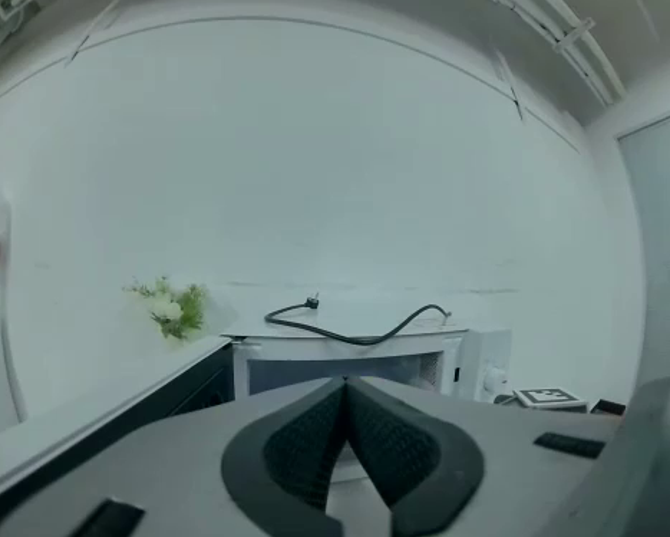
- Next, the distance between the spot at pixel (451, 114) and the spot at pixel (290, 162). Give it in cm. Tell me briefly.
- Best guess: 73.9 cm.
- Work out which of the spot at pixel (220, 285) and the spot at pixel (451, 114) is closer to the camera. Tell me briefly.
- Going with the spot at pixel (220, 285).
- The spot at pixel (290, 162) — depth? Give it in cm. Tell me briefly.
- 59.9 cm or so.
